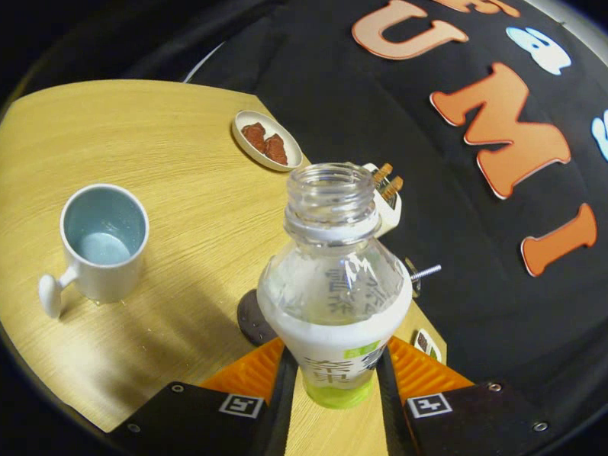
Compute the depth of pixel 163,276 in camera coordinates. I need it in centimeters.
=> The camera is 24.5 cm from pixel 163,276.
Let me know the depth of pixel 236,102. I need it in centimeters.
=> The camera is 60.4 cm from pixel 236,102.
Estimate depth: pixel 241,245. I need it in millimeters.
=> Somewhere near 353 mm.
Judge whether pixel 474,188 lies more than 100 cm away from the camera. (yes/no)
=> no
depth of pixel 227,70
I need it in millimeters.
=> It's about 754 mm away.
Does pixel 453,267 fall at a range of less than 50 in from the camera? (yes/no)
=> yes
